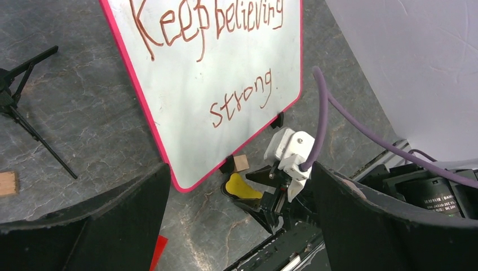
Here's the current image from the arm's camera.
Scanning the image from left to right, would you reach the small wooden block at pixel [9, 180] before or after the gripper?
before
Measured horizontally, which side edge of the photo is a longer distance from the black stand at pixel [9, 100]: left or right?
right
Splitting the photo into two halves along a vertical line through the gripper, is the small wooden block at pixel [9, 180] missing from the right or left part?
right
